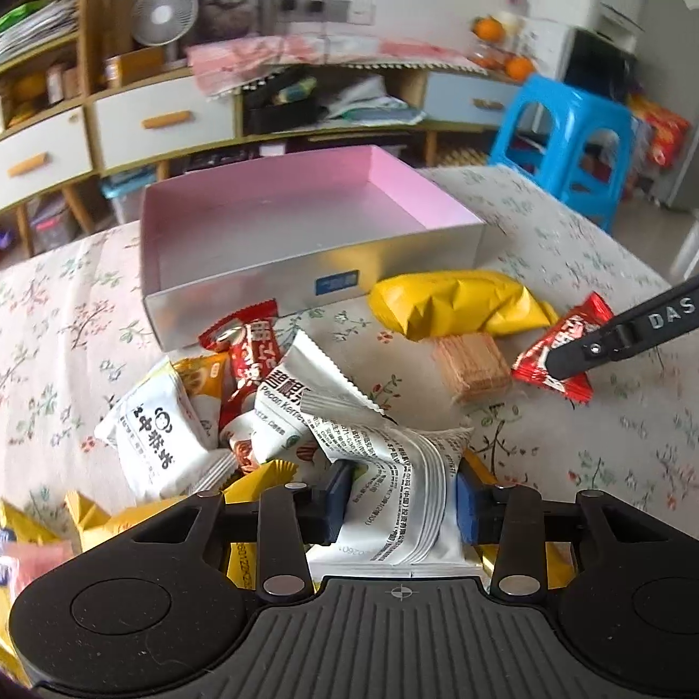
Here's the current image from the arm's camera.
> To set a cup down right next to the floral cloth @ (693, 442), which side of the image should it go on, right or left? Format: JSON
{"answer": "right"}
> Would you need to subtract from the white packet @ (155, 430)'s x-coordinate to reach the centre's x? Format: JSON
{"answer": "no"}
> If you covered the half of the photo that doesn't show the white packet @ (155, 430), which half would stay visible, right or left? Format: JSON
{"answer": "left"}
